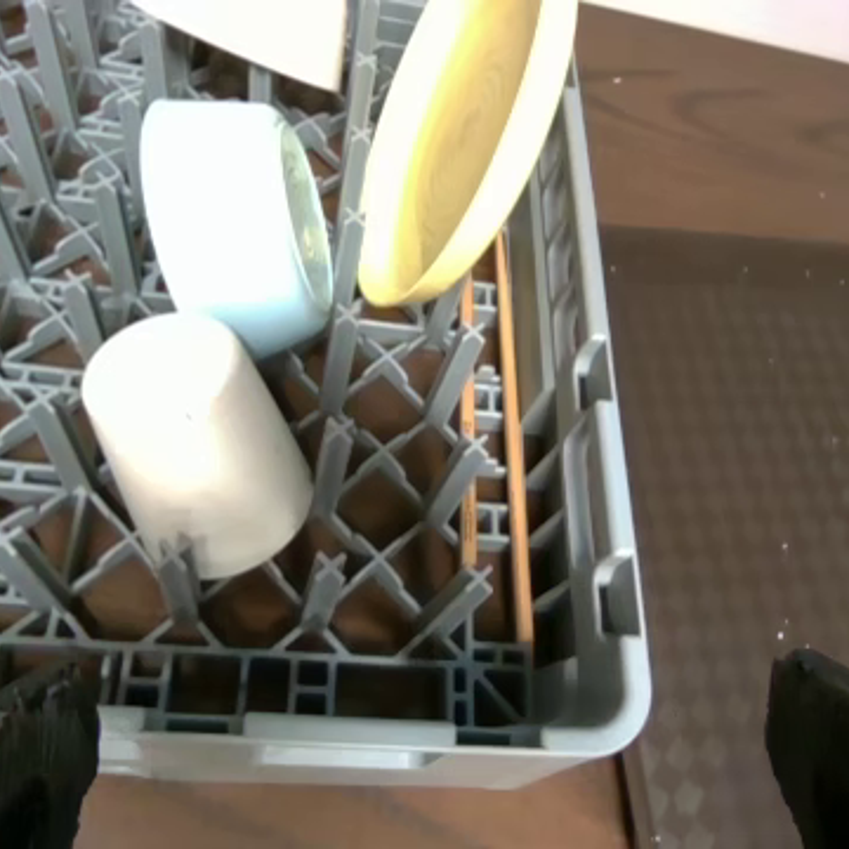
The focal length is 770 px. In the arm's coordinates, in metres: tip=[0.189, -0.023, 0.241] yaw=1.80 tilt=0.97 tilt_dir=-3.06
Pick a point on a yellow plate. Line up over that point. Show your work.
Yellow plate: pixel (472, 102)
Going straight down, the gripper lands at: (282, 794)
Error right in the picture ≈ 0.053 m
Error up in the picture ≈ 0.294 m
Picture right, in the arm's axes = (cos(yaw), sin(yaw)) = (cos(1.80), sin(1.80)) = (-0.227, 0.974)
Picture up, in the arm's axes = (-sin(yaw), cos(yaw)) = (-0.974, -0.227)
Move = error right · picture right + error up · picture up = 0.053 · (-0.227, 0.974) + 0.294 · (-0.974, -0.227) = (-0.298, -0.015) m
Goal = tip + move = (0.189, -0.023) + (-0.298, -0.015) = (-0.109, -0.038) m
Length of the move = √((-0.298)² + (-0.015)²) = 0.298 m
Already lined up (within 0.02 m)? 0.298 ≥ 0.02, so no
